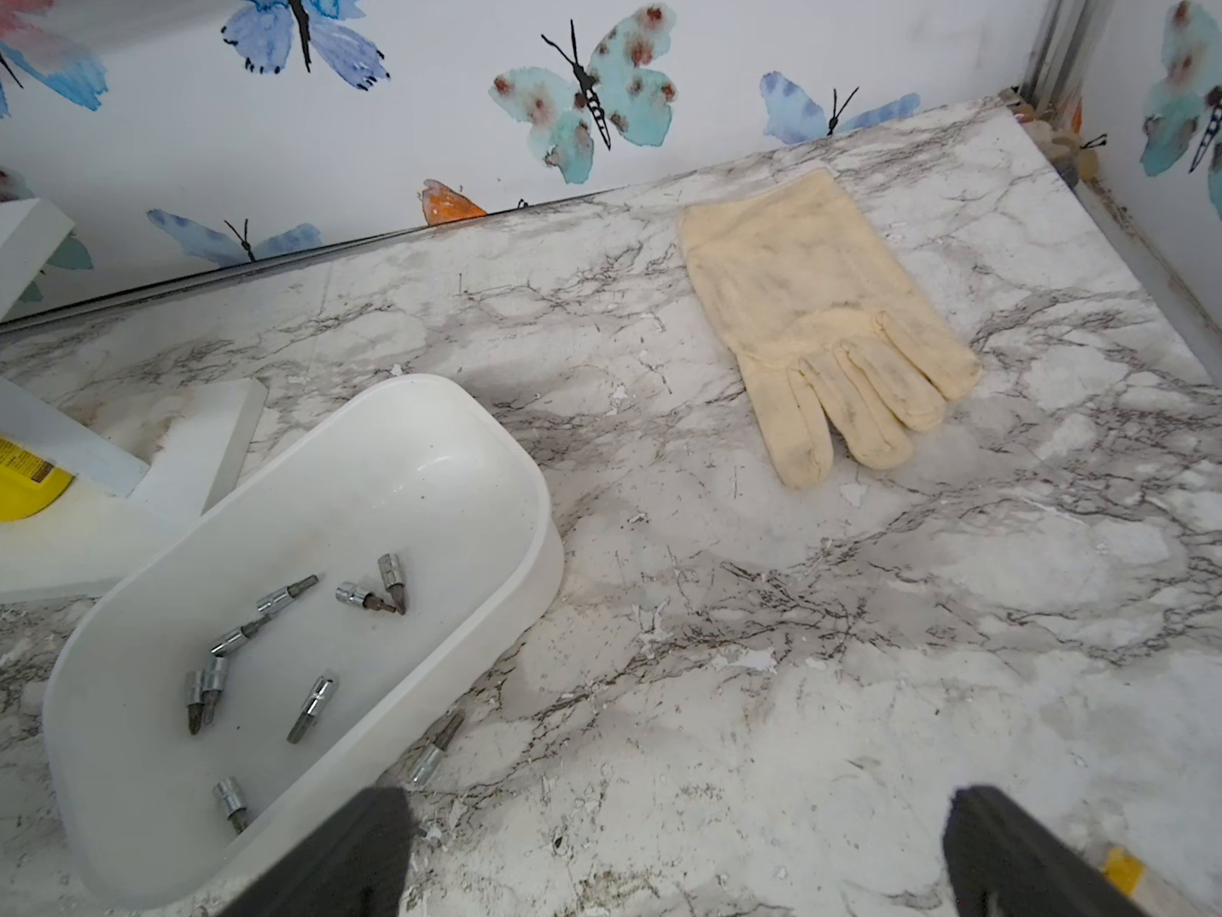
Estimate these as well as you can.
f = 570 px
How wide is the cream glove, so I know how far to open the claw (mm)? Return JSON. -> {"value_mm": 128}
Measure the straight-line distance from the box near (407, 467) to the cream glove near (823, 326). Report lengths in mm. Return JSON. -> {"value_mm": 286}
Report the depth value at the box. Report lengths in mm. Return JSON. -> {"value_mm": 378}
